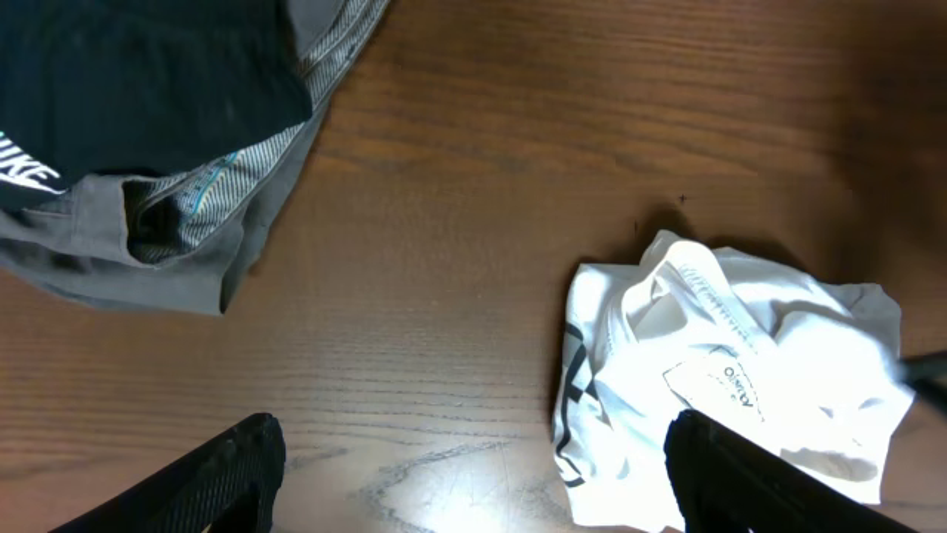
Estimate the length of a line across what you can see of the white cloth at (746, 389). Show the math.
True size ≈ 20.9 cm
Opposite edges: (562, 372), (908, 404)
Size in pixels = sqrt((908 - 562)^2 + (404 - 372)^2) = 347 px
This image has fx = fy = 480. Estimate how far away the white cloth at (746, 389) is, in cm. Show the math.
Depth = focal length * true size / size in pixels = 480 * 20.9 / 347 = 28.9 cm
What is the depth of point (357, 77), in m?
0.308
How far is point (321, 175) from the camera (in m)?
0.308
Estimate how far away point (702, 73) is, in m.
0.328
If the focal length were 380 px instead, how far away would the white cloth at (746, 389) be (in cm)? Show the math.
Depth = focal length * true size / size in pixels = 380 * 20.9 / 347 = 22.9 cm
